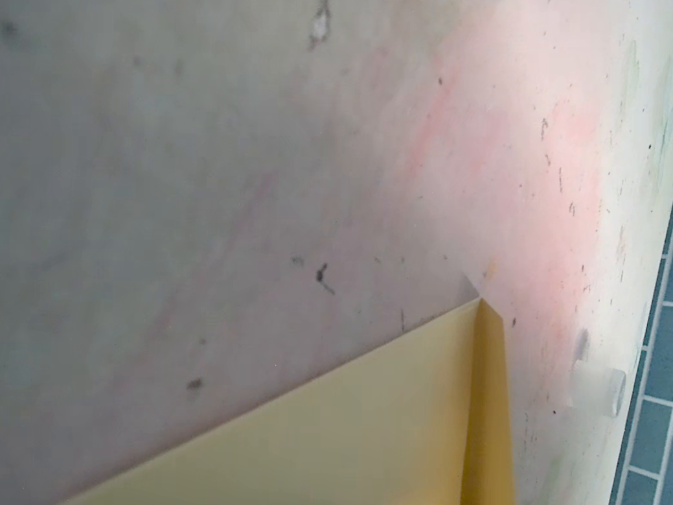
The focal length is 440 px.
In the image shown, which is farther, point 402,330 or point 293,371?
point 402,330

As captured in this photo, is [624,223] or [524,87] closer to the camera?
[524,87]

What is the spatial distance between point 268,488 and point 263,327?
2.5 centimetres

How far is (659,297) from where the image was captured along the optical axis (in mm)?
577

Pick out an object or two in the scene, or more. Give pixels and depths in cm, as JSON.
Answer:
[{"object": "table", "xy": [98, 122], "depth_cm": 5.1}]

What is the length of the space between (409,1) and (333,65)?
0.026 meters

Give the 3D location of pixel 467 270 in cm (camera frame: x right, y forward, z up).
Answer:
(3.7, 11.9, -0.5)

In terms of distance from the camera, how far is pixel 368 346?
0.088 metres

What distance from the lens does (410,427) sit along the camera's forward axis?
0.320ft

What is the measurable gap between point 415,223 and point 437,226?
0.010m

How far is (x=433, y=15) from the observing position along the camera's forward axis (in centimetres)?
9.6

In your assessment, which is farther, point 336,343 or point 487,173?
point 487,173

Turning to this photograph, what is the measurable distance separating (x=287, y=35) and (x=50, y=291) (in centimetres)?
4.5

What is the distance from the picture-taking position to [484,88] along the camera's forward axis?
0.117 m

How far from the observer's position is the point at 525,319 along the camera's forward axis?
0.532 feet

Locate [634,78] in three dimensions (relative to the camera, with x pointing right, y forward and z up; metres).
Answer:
(0.176, 0.259, 0.094)

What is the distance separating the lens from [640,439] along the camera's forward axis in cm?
53.9

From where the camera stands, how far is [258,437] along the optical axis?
0.068m
